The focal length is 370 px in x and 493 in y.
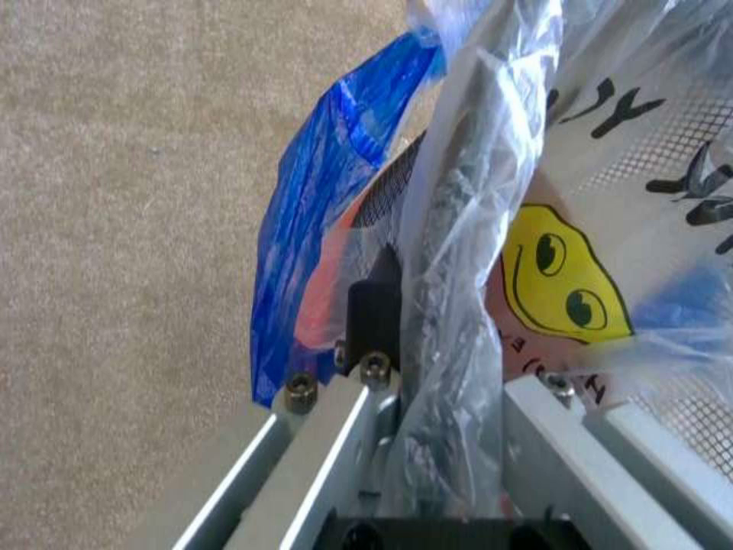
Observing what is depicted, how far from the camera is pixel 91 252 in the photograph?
14.15 inches

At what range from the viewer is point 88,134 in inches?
15.13

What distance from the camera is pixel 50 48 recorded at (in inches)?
15.25

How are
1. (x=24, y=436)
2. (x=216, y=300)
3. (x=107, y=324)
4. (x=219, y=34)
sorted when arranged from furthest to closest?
(x=219, y=34), (x=216, y=300), (x=107, y=324), (x=24, y=436)

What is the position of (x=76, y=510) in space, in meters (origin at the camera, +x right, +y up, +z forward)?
(-0.242, -0.148, 0.309)

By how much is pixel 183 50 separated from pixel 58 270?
24.0 centimetres

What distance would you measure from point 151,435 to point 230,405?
72mm

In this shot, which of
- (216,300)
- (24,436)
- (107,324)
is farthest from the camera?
(216,300)

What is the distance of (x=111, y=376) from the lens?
34.2 cm

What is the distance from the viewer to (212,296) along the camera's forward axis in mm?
398

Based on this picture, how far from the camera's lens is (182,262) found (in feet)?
1.291

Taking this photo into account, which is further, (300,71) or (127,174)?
(300,71)

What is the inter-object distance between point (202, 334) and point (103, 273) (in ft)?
0.334

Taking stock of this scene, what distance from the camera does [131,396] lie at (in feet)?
1.132

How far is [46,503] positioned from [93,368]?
84 millimetres

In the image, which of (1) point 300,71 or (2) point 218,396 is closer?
(2) point 218,396

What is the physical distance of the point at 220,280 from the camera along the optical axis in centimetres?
40.6

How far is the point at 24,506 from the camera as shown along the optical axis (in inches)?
11.65

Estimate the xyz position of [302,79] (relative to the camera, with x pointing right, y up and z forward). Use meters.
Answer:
(-0.090, 0.208, 0.529)

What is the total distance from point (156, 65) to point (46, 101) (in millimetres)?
112

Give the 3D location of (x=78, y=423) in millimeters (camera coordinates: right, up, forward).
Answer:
(-252, -98, 323)

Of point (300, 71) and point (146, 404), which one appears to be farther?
point (300, 71)

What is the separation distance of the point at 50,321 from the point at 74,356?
32 mm
